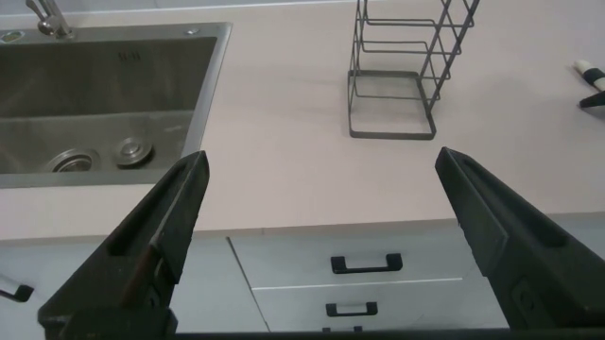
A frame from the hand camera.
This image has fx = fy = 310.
**Question:** In terms of distance from the camera, by what margin does pixel (155, 153) exceed pixel (337, 145), in centimeters?
**Answer:** 23.3

**Question:** What's the range from the camera to pixel (29, 37), in centimeters?
**Answer:** 60.3

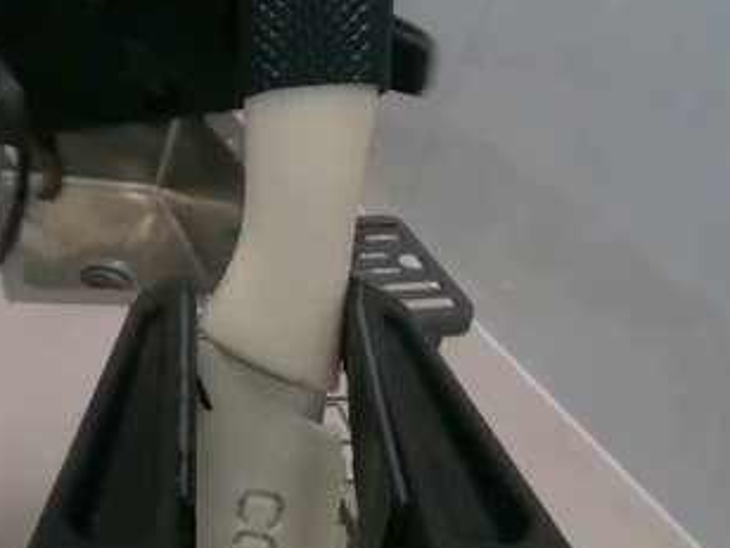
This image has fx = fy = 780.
**Question:** What's the range from the camera to pixel (259, 511), in centimeters?
**Answer:** 12.6

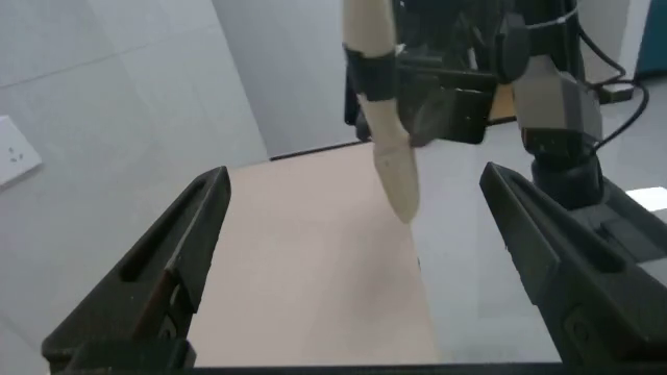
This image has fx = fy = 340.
**Question:** What's the range from the camera to pixel (134, 220), in centimeters?
**Answer:** 73.4

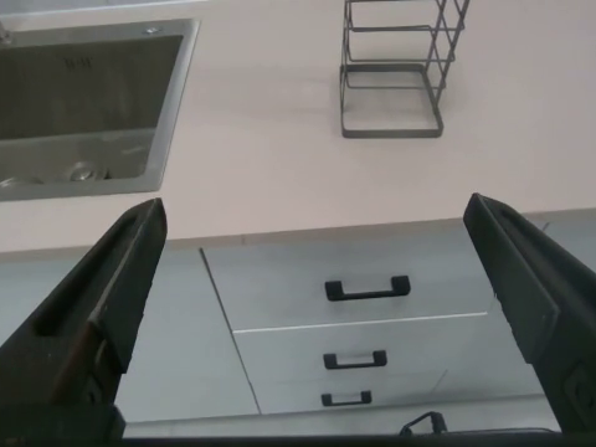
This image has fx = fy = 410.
**Question:** What's the range from the camera to pixel (584, 65), in centimeters?
**Answer:** 55.8

